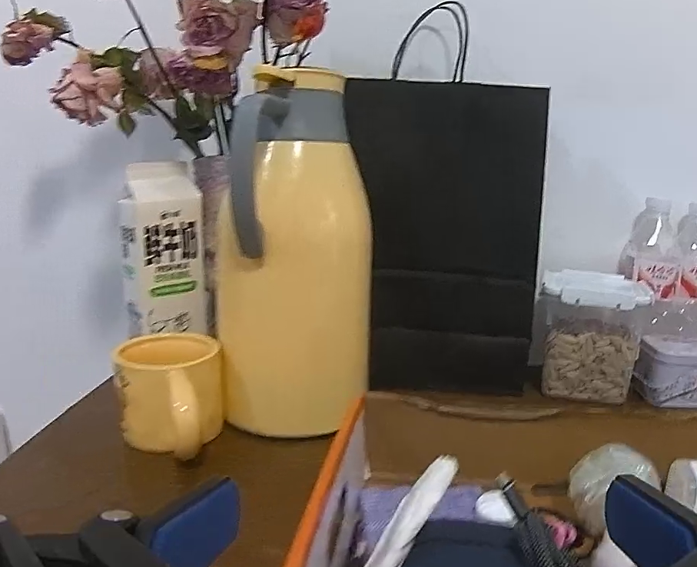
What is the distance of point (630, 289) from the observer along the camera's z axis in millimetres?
548

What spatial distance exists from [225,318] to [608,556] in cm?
35.2

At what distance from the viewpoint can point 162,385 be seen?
0.429m

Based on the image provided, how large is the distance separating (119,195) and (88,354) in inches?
9.30

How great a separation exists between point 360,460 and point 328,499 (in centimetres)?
10.7

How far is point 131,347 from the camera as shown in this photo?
487mm

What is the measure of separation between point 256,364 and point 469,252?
0.245 meters

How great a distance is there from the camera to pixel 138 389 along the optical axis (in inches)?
17.12

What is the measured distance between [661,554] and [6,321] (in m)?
0.937

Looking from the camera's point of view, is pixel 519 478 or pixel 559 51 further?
pixel 559 51

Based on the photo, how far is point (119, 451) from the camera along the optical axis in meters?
0.443

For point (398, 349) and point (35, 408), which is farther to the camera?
point (35, 408)

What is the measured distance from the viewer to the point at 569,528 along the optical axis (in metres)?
0.277

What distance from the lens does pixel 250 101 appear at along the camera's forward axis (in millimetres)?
408

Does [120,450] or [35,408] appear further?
[35,408]

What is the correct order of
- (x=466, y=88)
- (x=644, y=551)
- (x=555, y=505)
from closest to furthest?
1. (x=644, y=551)
2. (x=555, y=505)
3. (x=466, y=88)

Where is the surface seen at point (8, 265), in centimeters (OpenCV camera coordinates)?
(-53.2, -4.0, 78.4)

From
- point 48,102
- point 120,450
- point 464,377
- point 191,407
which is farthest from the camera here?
point 48,102

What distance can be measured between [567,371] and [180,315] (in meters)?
0.406

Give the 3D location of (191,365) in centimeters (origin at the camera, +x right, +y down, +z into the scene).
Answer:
(-12.6, 6.2, 44.4)

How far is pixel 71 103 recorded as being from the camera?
0.474 meters

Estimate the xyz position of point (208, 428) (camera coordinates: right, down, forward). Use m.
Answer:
(-0.120, 0.120, 0.465)

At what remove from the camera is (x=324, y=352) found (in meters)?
0.479
